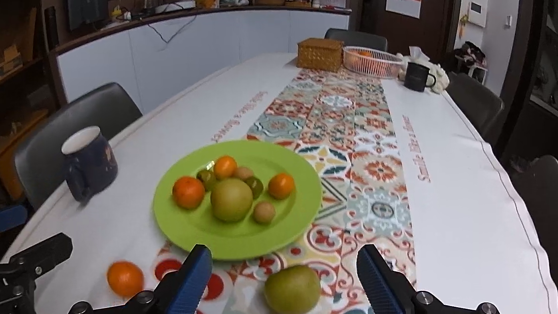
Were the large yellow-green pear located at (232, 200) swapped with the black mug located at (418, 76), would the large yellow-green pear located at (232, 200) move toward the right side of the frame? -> Yes.
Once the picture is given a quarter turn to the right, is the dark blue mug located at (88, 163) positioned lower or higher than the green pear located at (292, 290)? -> Higher.
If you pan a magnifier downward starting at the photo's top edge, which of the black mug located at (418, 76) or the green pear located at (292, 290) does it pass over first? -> The black mug.
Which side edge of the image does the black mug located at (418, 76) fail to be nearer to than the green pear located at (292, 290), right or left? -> Left.
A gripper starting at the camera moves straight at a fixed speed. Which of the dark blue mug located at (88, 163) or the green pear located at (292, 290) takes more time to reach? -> The dark blue mug.
